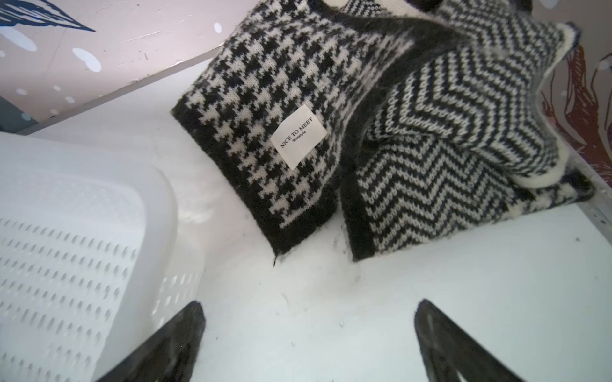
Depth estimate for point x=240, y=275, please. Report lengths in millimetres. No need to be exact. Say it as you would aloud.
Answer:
one hundred eighty-three millimetres
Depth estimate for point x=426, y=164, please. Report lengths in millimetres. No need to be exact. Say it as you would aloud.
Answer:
one hundred thirty-two millimetres
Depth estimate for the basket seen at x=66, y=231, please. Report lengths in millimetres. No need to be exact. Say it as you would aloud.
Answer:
two hundred seven millimetres
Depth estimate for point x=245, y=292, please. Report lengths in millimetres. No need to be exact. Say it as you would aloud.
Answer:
one hundred seventy-nine millimetres
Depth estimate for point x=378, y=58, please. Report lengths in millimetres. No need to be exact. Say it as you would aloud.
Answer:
one hundred twenty-eight millimetres
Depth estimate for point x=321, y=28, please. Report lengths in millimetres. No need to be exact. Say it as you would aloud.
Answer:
one hundred seventy-nine millimetres
